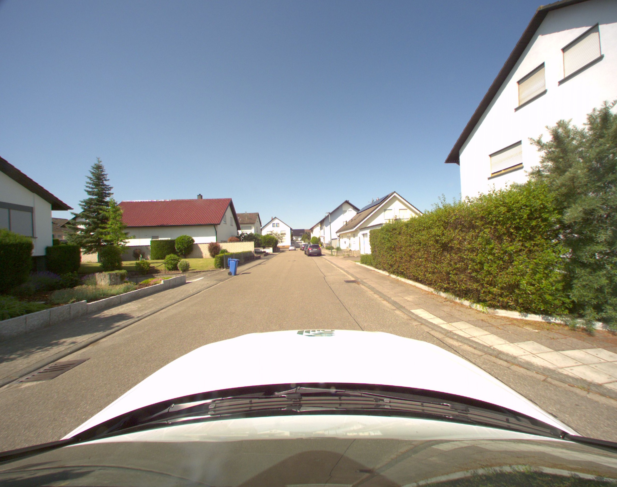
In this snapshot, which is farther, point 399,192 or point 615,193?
point 399,192

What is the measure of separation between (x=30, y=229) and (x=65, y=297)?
35.3ft

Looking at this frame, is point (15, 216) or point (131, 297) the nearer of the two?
point (131, 297)

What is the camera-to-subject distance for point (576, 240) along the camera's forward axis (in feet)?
11.8

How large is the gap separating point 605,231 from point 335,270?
1012 centimetres

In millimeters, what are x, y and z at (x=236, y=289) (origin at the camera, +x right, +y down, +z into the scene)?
(-2740, 1667, 8240)

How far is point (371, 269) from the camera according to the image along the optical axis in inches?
474

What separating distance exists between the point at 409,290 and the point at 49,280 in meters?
13.0

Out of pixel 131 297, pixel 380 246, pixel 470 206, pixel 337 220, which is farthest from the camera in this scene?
pixel 337 220

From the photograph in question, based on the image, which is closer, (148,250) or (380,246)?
(380,246)

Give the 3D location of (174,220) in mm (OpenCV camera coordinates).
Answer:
(-16910, -2677, 28230)

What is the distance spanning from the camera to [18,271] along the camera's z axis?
22.9 ft

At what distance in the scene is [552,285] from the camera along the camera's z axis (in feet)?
12.6

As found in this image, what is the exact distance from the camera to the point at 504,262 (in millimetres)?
4263

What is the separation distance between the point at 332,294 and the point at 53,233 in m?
17.5

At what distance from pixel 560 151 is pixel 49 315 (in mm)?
9811

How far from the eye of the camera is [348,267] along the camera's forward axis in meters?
13.7

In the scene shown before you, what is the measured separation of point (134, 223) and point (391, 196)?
103ft

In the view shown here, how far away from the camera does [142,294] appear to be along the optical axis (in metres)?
7.62

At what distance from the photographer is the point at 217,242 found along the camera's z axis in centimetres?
2854

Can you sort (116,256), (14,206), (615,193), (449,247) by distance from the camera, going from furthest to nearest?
(116,256)
(14,206)
(449,247)
(615,193)

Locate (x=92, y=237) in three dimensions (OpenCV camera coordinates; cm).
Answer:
(-2195, -46, 2304)

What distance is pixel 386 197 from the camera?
3045 centimetres
